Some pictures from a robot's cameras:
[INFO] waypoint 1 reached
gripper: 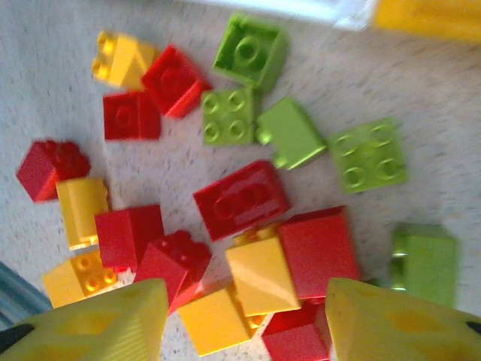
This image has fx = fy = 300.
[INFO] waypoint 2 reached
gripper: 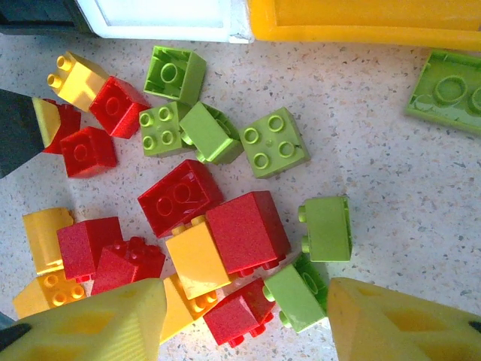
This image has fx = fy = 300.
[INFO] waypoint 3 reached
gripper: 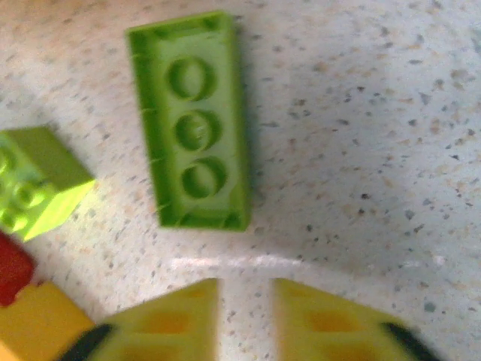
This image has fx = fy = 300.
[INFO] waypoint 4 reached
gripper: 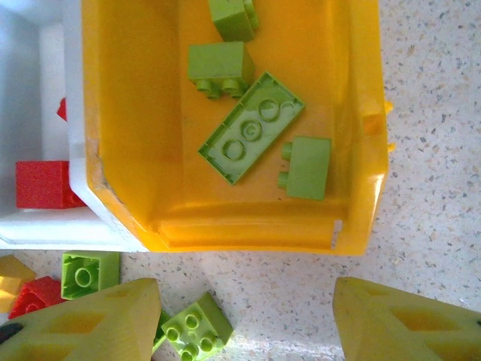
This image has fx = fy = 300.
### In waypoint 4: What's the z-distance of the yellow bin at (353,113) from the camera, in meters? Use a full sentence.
The yellow bin at (353,113) lies at roughly 0.105 m from the camera.

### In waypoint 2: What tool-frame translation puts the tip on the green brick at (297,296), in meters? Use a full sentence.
Seen from the gripper's frame, the fingertips reach the green brick at (297,296) by moving 0.027 m to the right, 0.047 m down and 0.042 m forward.

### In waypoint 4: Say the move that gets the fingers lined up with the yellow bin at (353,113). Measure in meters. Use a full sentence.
The lateral and vertical move bringing the gripper in line with the yellow bin at (353,113) is 0.039 m to the right and 0.048 m up.

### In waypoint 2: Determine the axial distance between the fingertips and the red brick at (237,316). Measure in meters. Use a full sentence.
The forward distance from the fingertips along the gripper's pointing direction to the red brick at (237,316) is 0.046 m.

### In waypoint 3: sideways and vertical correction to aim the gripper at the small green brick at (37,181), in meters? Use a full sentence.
You point straight at the small green brick at (37,181) after moving 0.075 m to the left and 0.026 m up.

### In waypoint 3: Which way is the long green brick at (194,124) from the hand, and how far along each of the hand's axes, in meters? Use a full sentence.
The fingertips will meet the long green brick at (194,124) after a gripper-frame move of 0.017 m to the left, 0.047 m up and 0.025 m forward.

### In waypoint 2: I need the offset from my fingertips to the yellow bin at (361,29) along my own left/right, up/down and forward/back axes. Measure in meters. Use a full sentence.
For the jaws to reach the yellow bin at (361,29), they need to travel 0.055 m to the right, 0.076 m up and 0.087 m forward.

